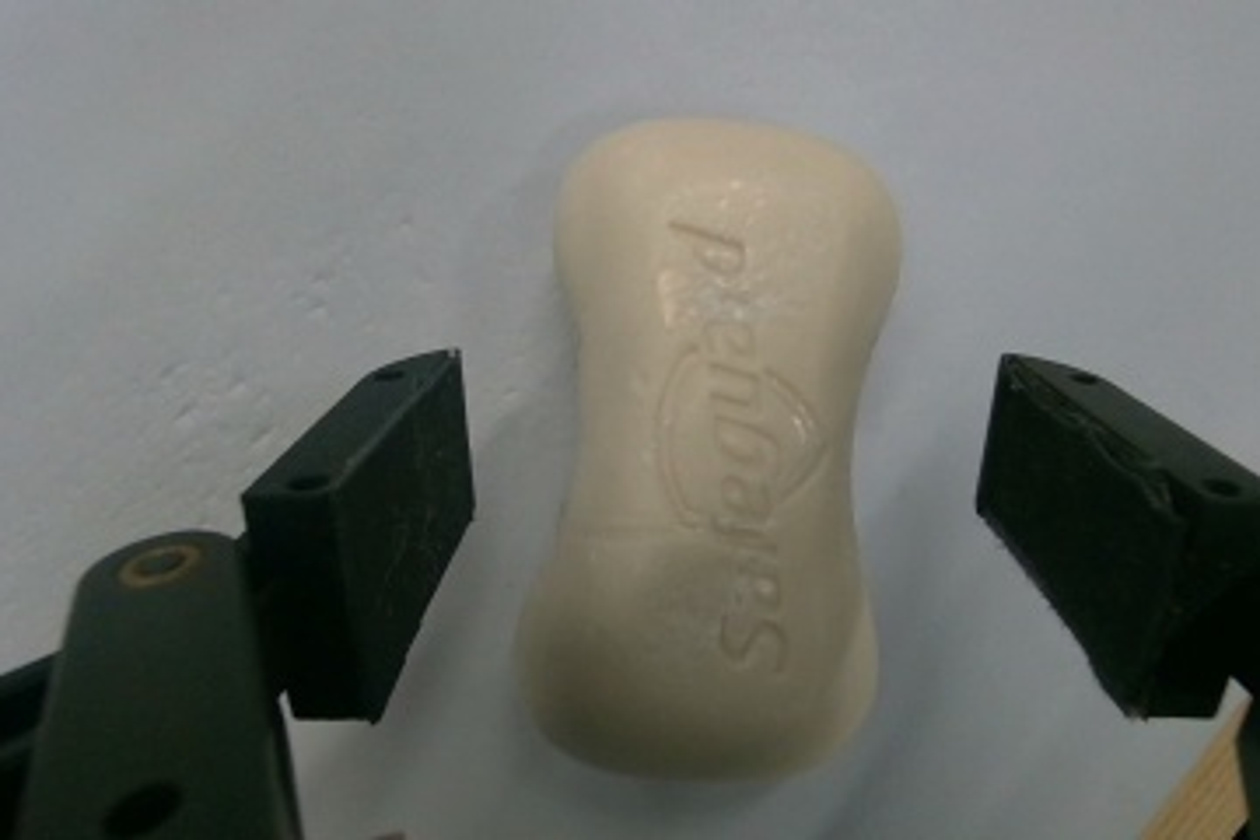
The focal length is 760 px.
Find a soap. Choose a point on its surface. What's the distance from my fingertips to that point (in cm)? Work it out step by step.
Where the fingertips would meet: pixel (712, 387), depth: about 10.8 cm
Soap: pixel (698, 624), depth: about 9.6 cm
Ahead = object depth - fingertip depth = 9.6 - 10.8 = -1.2 cm
Right of the fingertips: about -0.2 cm
Down from the fingertips: about 3.0 cm
Straight-line distance = sqrt(ahead^2 + right^2 + down^2) = sqrt((-1.2)^2 + (-0.2)^2 + 3.0^2) = 3.2 cm
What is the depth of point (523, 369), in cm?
12.7
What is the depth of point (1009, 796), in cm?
13.2
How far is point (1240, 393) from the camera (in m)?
0.141
